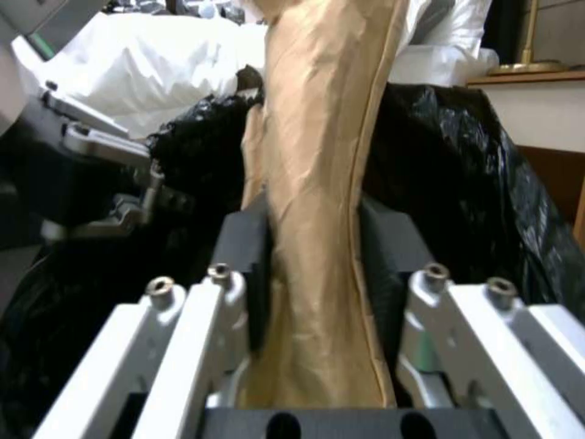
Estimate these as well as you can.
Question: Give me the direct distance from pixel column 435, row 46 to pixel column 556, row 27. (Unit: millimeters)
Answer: Roughly 414 mm.

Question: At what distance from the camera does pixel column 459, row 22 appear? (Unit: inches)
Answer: Around 41.4 in.

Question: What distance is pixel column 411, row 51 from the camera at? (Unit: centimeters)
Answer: 92.9 cm, roughly.

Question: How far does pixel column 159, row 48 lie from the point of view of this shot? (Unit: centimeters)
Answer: Depth: 61.5 cm.

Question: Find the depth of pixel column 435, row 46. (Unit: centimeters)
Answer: I'd estimate 99.8 cm.

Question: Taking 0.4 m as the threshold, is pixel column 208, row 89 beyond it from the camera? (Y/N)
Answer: Y

